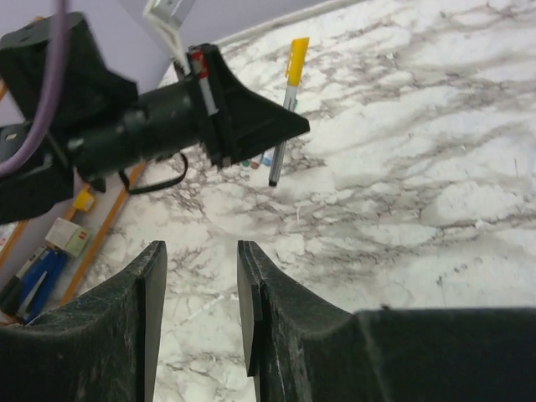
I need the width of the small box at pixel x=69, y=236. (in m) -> 0.056m
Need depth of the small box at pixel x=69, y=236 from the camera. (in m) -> 0.716m
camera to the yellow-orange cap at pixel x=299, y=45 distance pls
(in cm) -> 31.3cm
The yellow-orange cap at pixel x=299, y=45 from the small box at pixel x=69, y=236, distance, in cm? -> 58.0cm
